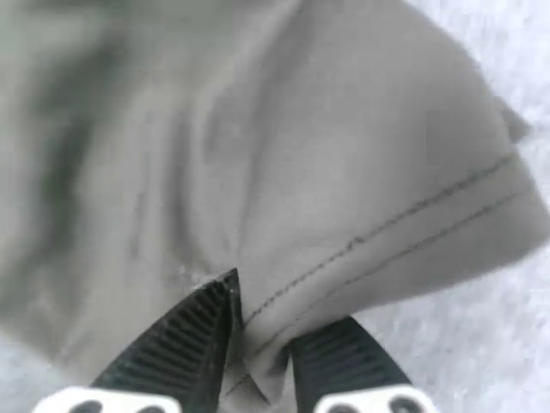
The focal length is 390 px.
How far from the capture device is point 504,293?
0.19m

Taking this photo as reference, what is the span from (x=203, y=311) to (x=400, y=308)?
0.12m

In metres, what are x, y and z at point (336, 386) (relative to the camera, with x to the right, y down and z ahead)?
(0.011, 0.037, 0.081)

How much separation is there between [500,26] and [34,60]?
0.519ft

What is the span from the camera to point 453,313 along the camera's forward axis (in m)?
0.19

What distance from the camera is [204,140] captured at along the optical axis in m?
0.14

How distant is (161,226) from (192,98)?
4.8 cm

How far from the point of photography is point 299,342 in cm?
9.6

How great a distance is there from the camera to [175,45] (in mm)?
129

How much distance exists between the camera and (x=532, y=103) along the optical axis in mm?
155

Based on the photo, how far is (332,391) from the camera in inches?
3.14

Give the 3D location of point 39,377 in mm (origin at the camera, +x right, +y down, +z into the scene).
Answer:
(-100, 70, 159)

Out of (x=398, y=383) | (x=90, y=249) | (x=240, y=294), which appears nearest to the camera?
(x=398, y=383)

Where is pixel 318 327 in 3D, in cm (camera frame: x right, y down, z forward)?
(0.9, 3.2, 10.3)

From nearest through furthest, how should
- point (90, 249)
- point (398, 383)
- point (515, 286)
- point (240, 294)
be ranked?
point (398, 383) → point (240, 294) → point (90, 249) → point (515, 286)

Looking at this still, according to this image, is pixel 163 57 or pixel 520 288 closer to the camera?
pixel 163 57

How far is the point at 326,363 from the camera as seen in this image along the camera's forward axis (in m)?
0.09

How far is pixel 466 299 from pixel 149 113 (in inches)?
6.53

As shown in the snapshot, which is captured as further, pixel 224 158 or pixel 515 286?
pixel 515 286

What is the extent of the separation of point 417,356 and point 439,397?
0.118 ft

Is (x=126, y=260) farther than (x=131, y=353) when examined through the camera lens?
Yes

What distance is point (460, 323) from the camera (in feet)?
0.64

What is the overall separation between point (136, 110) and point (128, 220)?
1.55 inches
